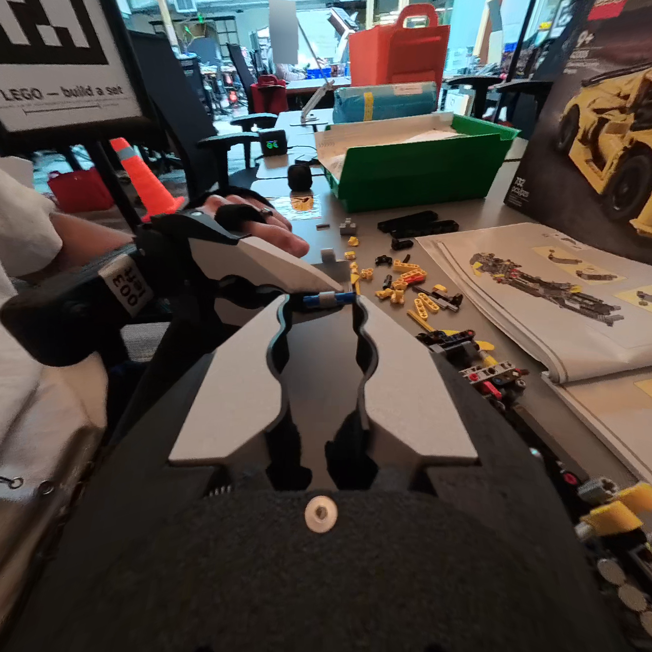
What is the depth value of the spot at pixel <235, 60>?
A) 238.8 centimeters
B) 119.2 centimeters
A
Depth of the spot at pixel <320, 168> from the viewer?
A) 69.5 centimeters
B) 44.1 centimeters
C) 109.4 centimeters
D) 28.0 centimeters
A
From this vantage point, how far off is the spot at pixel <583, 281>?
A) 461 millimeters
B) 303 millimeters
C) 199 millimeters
B
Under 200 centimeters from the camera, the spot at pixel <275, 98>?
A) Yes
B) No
B
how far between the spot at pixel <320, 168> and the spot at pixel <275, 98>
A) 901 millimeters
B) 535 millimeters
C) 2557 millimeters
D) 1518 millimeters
C
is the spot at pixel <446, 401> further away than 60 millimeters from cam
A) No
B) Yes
B
